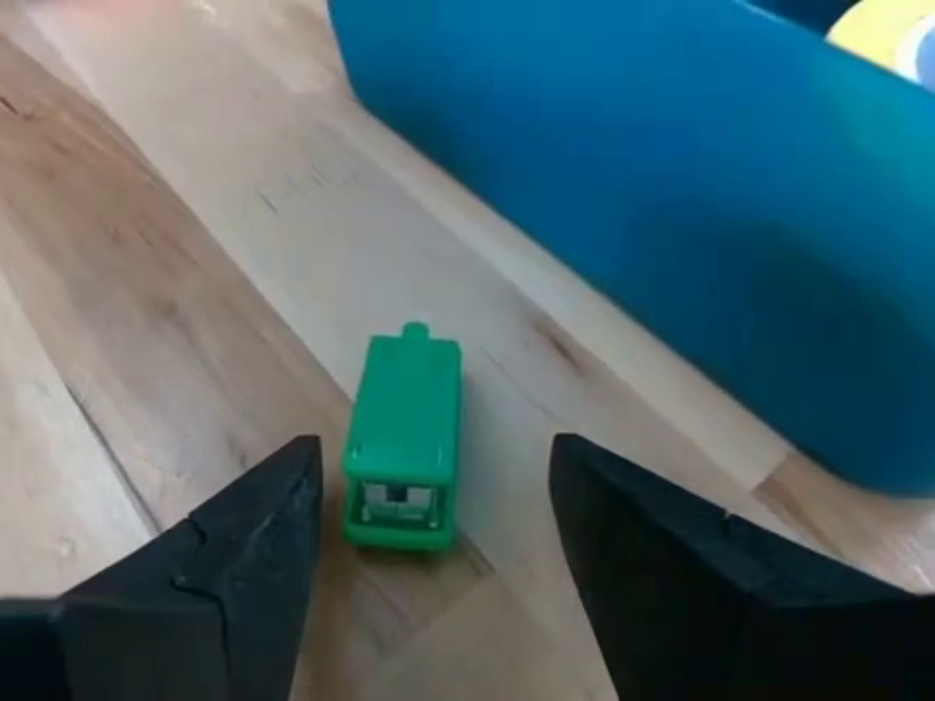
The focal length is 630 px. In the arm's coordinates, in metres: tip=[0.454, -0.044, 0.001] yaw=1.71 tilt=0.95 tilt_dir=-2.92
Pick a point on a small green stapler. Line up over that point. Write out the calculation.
Small green stapler: pixel (404, 442)
Going straight down, the gripper lands at: (447, 460)
Error right in the picture ~ -0.006 m
Error up in the picture ~ -0.001 m
Picture right, in the arm's axes = (cos(yaw), sin(yaw)) = (cos(1.71), sin(1.71)) = (-0.139, 0.990)
Picture up, in the arm's axes = (-sin(yaw), cos(yaw)) = (-0.990, -0.139)
Move = error right * picture right + error up * picture up = -0.006 * (-0.139, 0.990) + (-0.001) * (-0.990, -0.139) = (0.002, -0.006) m
New position = tip + move = (0.454, -0.044) + (0.002, -0.006) = (0.456, -0.050) m
Distance to move = sqrt(0.002**2 + (-0.006)**2) = 0.006 m
Already lined up (within 0.02 m)? 0.006 < 0.02, so yes
